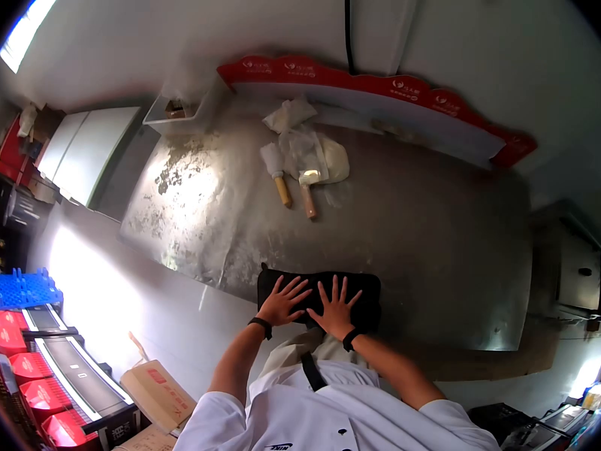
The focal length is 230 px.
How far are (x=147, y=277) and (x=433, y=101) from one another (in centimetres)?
212.5

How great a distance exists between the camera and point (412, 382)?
31.7cm

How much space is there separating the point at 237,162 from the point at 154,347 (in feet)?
5.90

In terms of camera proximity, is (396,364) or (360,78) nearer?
(396,364)

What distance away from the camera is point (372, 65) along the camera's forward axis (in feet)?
2.04

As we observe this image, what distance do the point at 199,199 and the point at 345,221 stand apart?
1.694 ft

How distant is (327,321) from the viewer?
0.60 metres

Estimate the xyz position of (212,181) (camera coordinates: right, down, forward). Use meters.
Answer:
(-0.324, -0.162, 0.797)

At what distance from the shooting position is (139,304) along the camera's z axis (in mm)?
1368

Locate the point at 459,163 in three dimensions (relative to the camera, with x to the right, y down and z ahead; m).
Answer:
(0.639, -0.255, 0.745)

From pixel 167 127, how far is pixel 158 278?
4.688ft

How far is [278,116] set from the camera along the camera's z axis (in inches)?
31.73

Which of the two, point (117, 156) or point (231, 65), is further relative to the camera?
point (117, 156)

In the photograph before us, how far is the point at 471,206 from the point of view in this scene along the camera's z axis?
27.53 inches

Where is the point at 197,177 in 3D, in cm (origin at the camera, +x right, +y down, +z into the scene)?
(-39.3, -18.3, 80.5)

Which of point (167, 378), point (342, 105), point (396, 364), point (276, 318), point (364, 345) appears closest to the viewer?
point (396, 364)

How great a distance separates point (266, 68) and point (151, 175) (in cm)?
63.4

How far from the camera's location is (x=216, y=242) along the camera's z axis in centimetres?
74.0

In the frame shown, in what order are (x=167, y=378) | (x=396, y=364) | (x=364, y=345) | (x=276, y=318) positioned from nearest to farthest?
1. (x=396, y=364)
2. (x=364, y=345)
3. (x=276, y=318)
4. (x=167, y=378)

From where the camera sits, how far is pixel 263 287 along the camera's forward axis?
26.60 inches

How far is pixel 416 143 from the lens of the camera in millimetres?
766

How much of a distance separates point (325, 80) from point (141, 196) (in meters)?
0.86

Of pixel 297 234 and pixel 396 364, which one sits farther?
pixel 297 234
